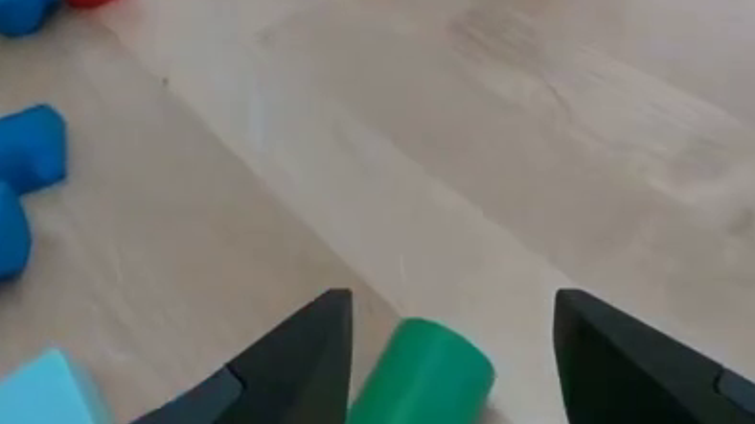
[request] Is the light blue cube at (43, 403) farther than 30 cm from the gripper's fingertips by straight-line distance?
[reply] Nope.
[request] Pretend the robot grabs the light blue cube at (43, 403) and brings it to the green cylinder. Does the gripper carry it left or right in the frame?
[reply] Right.
